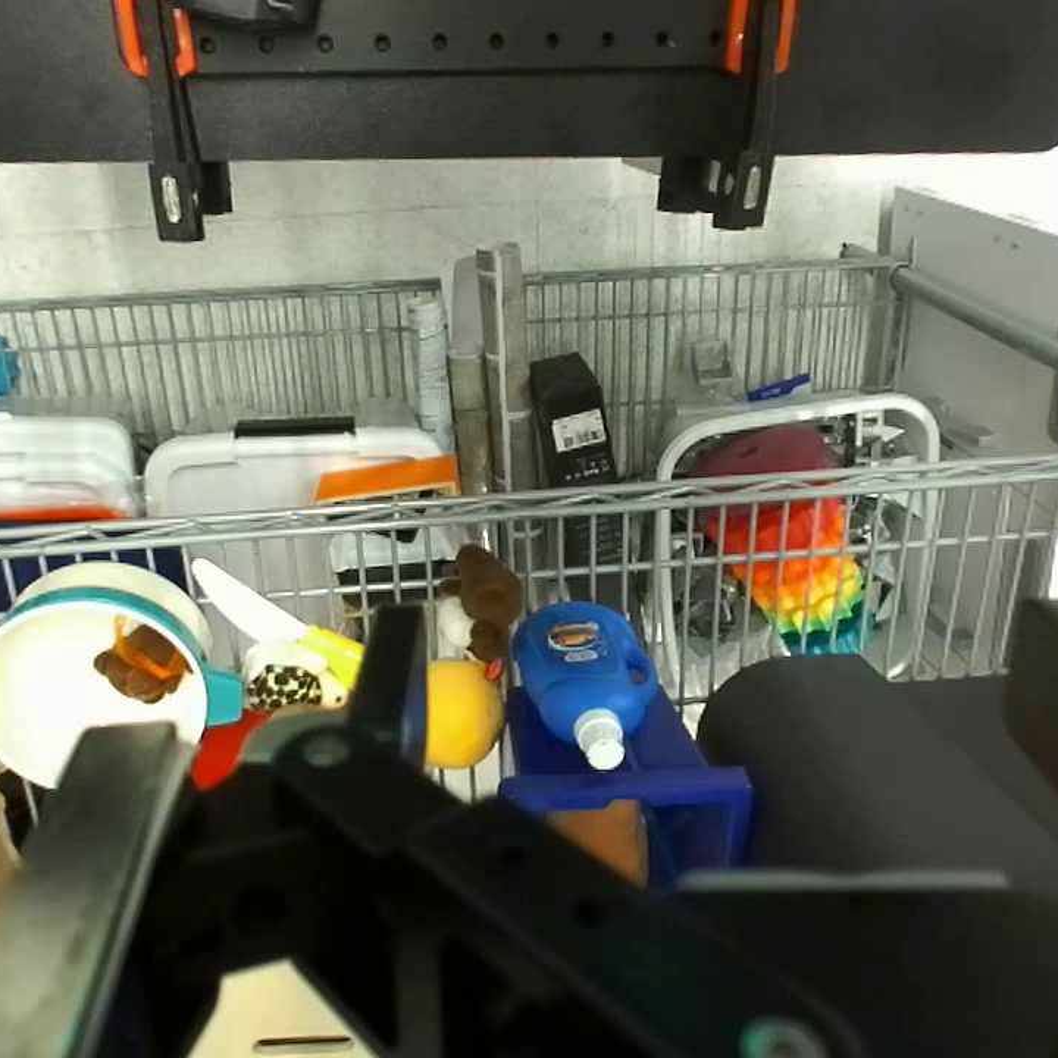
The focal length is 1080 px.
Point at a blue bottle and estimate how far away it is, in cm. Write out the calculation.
Location: (587, 673)
Opposite edges: (537, 710), (644, 653)
Size in pixels = √((644 - 537)² + (710 - 653)²) = 121 px
Real size ≈ 7.0 cm
Distance from the camera = focal length · real size / size in pixels = 1080 · 7.0 / 121 = 62.5 cm
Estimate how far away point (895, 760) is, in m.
0.581
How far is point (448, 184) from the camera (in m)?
1.236
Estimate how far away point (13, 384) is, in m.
1.214
